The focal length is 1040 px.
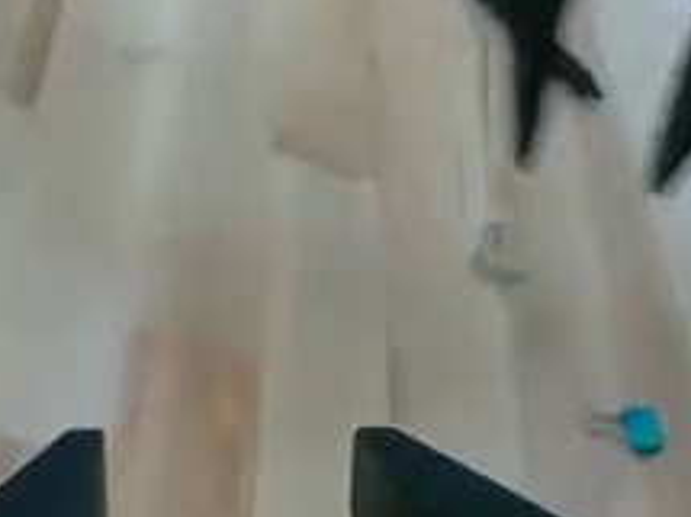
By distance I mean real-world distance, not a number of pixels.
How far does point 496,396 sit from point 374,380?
0.042m

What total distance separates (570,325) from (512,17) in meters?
0.107

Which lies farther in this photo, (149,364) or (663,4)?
(663,4)

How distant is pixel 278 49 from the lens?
406mm

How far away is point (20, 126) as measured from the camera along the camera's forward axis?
0.335 meters

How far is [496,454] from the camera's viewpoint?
1.088ft

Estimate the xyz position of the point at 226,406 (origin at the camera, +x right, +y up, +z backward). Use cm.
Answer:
(-3.5, -4.3, -30.4)

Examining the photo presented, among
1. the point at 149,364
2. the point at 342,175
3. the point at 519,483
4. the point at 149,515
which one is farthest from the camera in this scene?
the point at 342,175

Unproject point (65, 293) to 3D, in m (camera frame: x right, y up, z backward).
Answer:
(-0.084, -0.011, -0.304)

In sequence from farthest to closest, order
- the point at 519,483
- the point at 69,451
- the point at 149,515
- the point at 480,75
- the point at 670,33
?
1. the point at 670,33
2. the point at 480,75
3. the point at 519,483
4. the point at 149,515
5. the point at 69,451

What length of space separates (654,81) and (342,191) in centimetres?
17.6

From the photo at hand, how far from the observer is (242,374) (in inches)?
12.30

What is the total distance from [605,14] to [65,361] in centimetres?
31.5

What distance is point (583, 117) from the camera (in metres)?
0.449

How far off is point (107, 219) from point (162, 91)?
0.064 meters

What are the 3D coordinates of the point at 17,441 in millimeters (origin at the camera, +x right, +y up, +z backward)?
(-89, -50, -271)

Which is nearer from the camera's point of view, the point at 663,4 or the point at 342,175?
the point at 342,175

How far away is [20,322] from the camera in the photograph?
0.292 meters

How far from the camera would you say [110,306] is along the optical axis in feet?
1.011

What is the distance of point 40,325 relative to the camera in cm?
29.5

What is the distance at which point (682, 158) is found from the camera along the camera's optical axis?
362 mm

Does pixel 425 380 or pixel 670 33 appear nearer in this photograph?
pixel 425 380

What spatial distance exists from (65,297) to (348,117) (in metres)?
0.142
